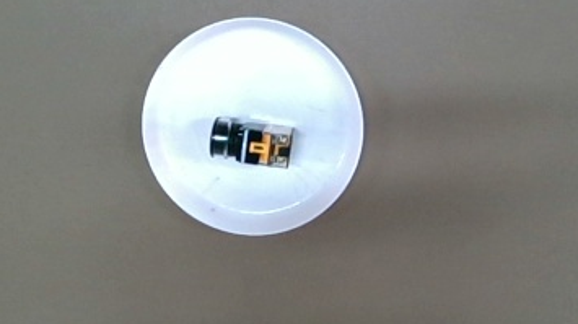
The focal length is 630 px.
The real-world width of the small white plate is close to 7.4 inches.
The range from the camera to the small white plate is 21.6 inches.
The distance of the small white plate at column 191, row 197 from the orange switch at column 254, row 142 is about 3.4 inches.
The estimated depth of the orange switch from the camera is 20.1 inches.
